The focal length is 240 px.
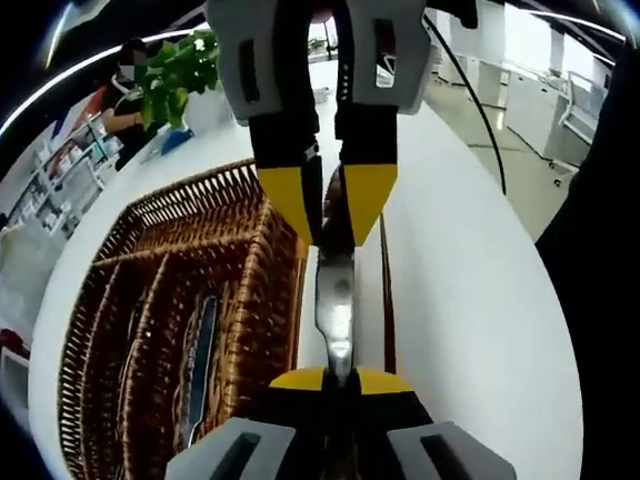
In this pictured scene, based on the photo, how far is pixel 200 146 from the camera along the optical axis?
0.471m

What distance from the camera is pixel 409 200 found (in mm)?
201

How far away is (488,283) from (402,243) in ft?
0.237

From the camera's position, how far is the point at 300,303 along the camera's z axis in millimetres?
157

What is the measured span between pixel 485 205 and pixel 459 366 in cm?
15.1

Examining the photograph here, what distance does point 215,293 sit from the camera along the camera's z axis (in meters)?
0.170

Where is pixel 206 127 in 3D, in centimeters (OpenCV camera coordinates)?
(-32.7, -31.9, 55.4)

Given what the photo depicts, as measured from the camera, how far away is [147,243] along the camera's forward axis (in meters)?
0.249

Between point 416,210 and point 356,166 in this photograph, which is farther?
point 416,210

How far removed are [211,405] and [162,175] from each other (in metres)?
0.491

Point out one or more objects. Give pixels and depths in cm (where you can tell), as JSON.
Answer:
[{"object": "green plant", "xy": [176, 76]}, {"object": "white table", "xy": [462, 298], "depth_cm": 13.1}]

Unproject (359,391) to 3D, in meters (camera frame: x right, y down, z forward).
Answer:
(0.014, 0.060, 0.078)

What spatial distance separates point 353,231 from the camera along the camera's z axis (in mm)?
113

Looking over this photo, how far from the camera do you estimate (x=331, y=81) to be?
648 mm

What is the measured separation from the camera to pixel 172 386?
0.120 m

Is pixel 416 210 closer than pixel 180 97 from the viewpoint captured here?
Yes

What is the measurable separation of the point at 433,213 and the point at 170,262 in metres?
0.218
